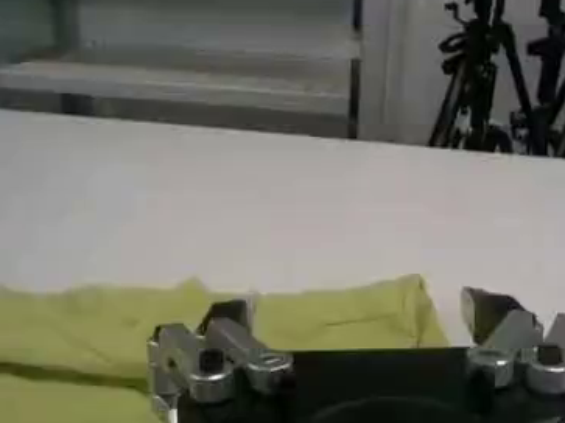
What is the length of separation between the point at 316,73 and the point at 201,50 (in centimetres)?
40.0

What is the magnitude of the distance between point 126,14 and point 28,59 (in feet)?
0.930

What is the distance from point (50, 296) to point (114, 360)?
84 millimetres

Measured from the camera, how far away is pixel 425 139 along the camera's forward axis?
1492mm

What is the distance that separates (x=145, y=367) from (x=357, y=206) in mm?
236

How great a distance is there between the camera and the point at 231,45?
143.9 cm

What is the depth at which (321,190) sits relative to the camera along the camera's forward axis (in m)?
0.486

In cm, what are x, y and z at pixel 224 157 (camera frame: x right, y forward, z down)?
(-6.0, 56.7, -5.8)

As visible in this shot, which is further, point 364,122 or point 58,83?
point 58,83

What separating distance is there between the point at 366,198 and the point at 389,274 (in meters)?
0.127

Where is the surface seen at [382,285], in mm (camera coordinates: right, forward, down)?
(67, 342, 49)

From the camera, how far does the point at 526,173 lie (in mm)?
514

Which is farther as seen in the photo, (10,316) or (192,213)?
(192,213)

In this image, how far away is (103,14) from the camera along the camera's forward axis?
1518 mm

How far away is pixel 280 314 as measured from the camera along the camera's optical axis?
0.318 meters

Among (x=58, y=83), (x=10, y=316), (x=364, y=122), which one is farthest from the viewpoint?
(x=58, y=83)

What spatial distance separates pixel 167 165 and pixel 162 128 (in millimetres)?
124

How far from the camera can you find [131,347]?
0.298 m

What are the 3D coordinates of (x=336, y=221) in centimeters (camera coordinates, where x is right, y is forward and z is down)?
(4.6, 42.8, 0.8)

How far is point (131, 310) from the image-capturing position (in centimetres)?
33.0

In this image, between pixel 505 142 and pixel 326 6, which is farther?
pixel 326 6

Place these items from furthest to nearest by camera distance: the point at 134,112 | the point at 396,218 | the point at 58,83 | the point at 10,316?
the point at 134,112 > the point at 58,83 > the point at 396,218 > the point at 10,316

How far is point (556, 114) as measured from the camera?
105.3cm
